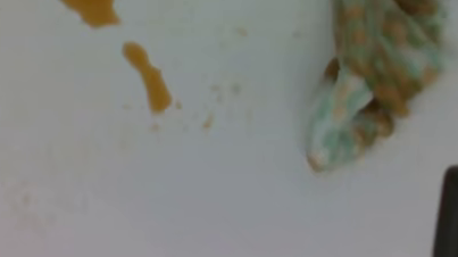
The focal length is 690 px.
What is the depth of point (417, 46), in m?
0.37
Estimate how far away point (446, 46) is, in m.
0.40
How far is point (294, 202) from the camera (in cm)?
37.2
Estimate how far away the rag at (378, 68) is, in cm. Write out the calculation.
Real span ≈ 5.9 cm
Opposite edges: (328, 62), (436, 77)
Span in the image = √((436 - 328)² + (77 - 62)²) = 109 px
Distance from the camera = focal length · real span / span in the image = 690 · 5.9 / 109 = 37.3 cm
